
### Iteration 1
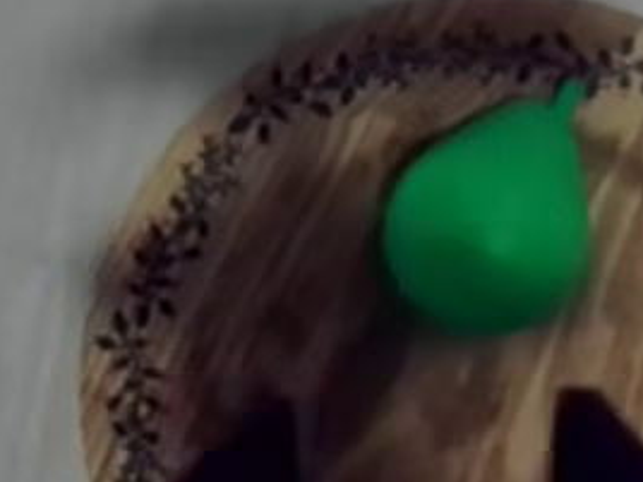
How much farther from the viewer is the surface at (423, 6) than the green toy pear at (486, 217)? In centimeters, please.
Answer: 4.4cm, approximately.
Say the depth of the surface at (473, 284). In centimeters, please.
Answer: 28.1cm or so.

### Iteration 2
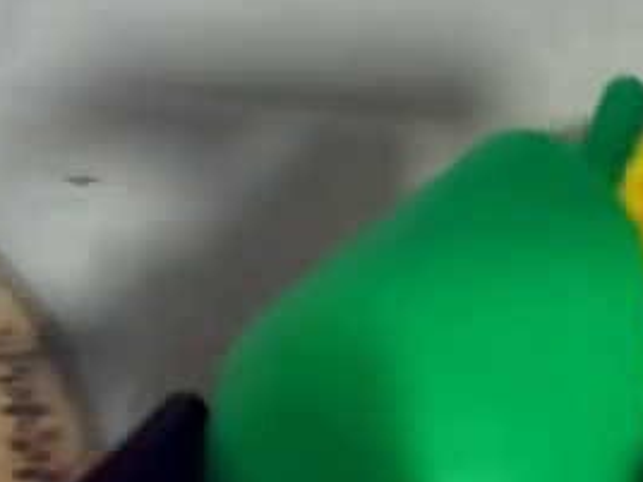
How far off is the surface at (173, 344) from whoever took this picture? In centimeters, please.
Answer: The camera is 34.3cm from the surface at (173, 344).

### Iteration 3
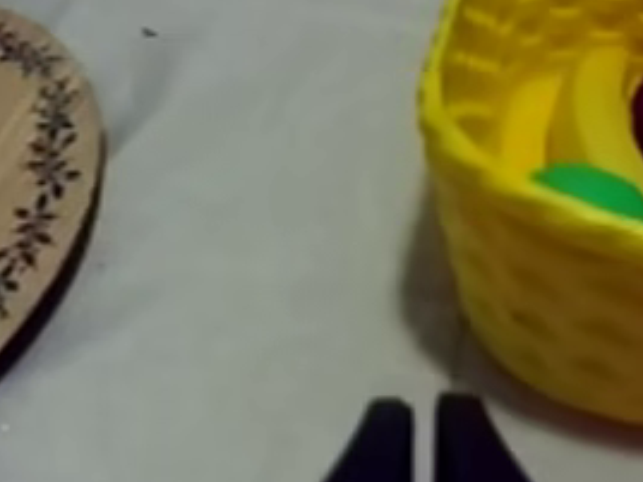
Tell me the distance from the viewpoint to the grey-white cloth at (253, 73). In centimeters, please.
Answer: 43.5cm, roughly.
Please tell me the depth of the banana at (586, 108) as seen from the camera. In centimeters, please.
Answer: It's roughly 36.0cm from the lens.
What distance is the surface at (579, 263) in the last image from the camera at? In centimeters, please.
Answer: Depth: 24.3cm.

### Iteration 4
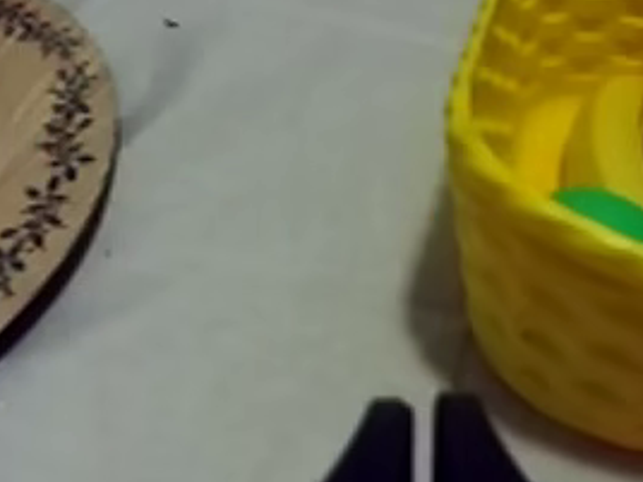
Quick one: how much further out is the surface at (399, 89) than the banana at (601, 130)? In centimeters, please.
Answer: Roughly 6.9cm farther from the camera.
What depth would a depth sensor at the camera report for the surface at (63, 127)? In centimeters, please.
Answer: About 38.5cm.
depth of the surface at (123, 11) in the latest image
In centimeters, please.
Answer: That's 46.3cm.
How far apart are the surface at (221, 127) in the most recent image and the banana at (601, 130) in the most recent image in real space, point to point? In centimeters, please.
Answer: Roughly 16.2cm.
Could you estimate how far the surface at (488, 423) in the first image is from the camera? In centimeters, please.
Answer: 32.5cm from the camera.
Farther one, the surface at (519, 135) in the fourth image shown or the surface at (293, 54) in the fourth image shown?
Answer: The farther one is the surface at (293, 54) in the fourth image shown.
